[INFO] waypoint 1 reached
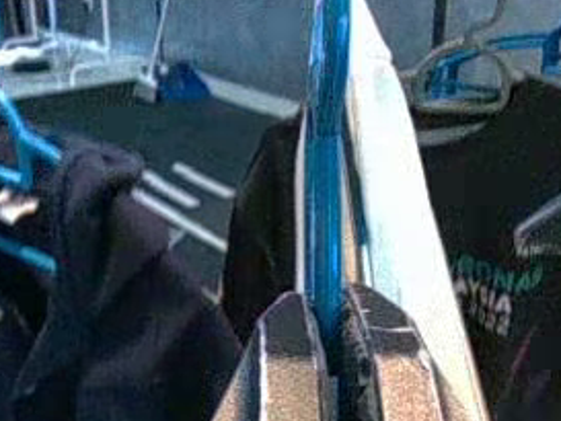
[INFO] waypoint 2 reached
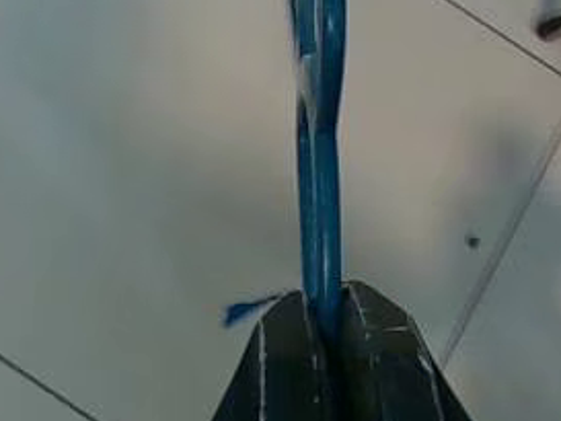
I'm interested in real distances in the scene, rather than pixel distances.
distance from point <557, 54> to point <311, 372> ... 92cm
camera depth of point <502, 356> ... 80cm
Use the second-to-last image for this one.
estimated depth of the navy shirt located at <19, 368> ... 50cm
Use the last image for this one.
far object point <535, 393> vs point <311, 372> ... point <535, 393>
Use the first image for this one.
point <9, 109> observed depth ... 51cm
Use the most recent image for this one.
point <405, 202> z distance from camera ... 83cm
